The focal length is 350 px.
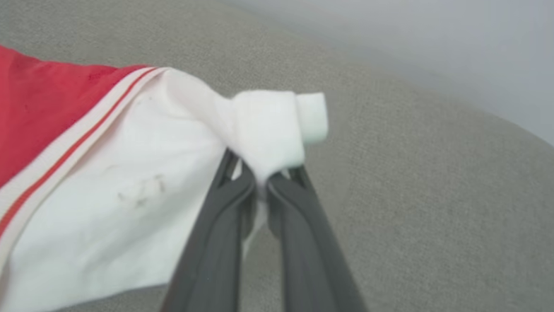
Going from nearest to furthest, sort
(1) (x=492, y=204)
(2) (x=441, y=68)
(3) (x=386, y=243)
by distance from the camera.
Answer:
(3) (x=386, y=243)
(1) (x=492, y=204)
(2) (x=441, y=68)

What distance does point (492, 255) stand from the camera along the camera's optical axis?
0.325m

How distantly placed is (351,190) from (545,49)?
15.28 inches

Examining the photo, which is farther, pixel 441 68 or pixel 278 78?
pixel 441 68

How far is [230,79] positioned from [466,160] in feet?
0.867

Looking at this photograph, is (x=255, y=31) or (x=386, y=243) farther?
(x=255, y=31)

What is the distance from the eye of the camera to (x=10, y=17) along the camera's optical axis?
0.368 metres

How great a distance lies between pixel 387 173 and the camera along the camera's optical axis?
0.346m

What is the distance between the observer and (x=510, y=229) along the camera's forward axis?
0.342m

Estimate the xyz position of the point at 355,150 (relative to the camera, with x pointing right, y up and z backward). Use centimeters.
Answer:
(7.8, 0.6, -35.3)

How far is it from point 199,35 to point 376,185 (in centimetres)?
26.2

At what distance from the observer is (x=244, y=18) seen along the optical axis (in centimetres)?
44.2

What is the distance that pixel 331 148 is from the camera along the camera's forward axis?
1.139 feet

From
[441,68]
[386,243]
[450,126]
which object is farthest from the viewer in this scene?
[441,68]

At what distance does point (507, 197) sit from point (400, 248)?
0.138 meters

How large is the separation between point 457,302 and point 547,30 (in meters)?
0.396

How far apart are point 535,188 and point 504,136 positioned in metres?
0.067

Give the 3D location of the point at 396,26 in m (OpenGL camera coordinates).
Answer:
(0.192, 0.207, -0.544)

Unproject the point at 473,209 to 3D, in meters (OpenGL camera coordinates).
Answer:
(0.187, -0.050, -0.345)

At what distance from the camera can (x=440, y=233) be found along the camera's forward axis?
0.325 meters

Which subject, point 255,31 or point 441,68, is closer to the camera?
point 255,31

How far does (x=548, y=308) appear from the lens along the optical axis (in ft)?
1.030

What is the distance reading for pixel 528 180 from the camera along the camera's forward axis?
37.7cm
